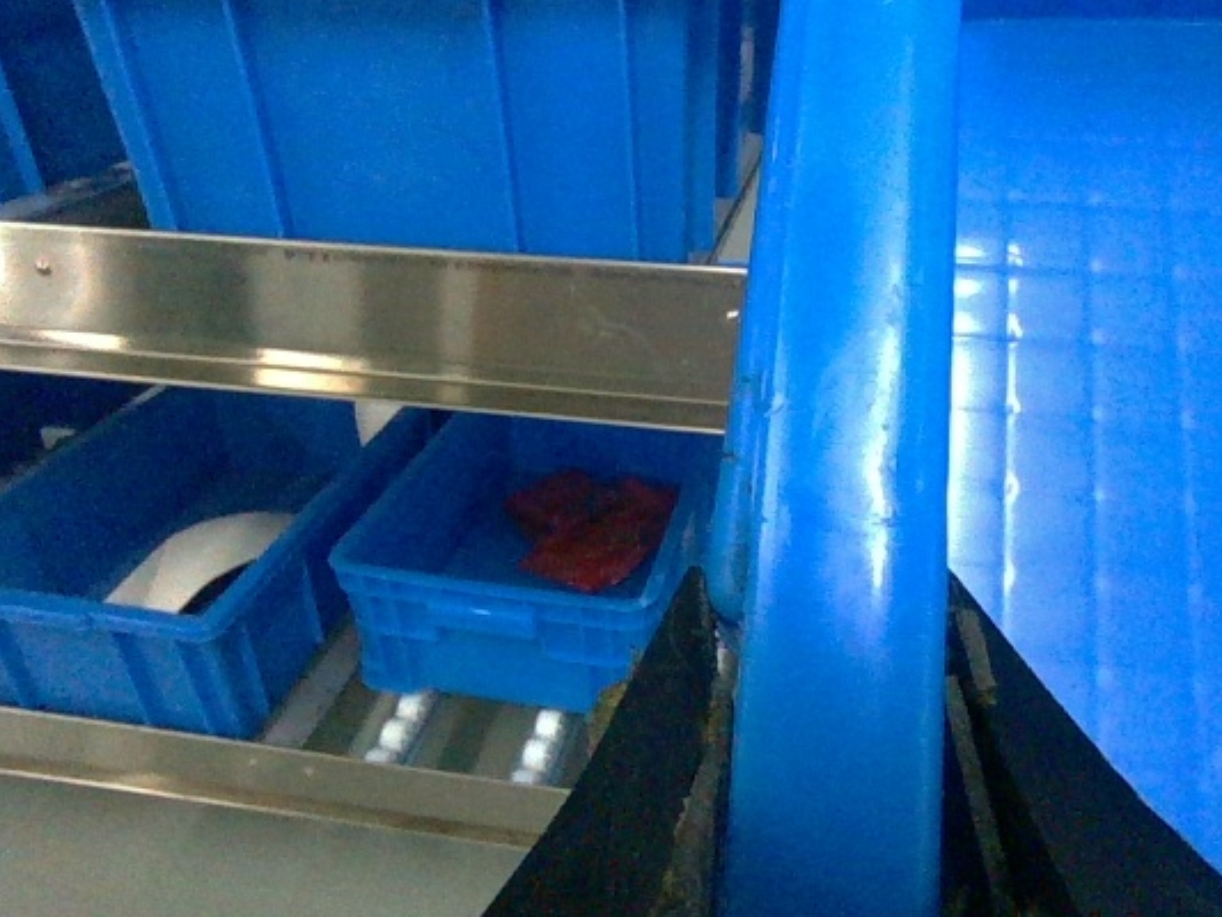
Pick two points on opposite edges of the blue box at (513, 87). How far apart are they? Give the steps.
True span ≈ 34.2 cm
Edge pixels: (103, 78), (745, 93)
Span in pixels = √((745 − 103)² + (93 − 78)²) = 642 px
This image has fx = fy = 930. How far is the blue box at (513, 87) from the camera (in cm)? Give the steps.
Distance = focal length × true span ÷ span in pixels = 930 × 34.2 ÷ 642 = 49.5 cm
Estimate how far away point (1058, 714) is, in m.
0.073
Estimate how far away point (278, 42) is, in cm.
47.4
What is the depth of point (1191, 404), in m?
0.241
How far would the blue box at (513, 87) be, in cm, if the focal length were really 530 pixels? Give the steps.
Distance = focal length × true span ÷ span in pixels = 530 × 34.2 ÷ 642 = 28.2 cm
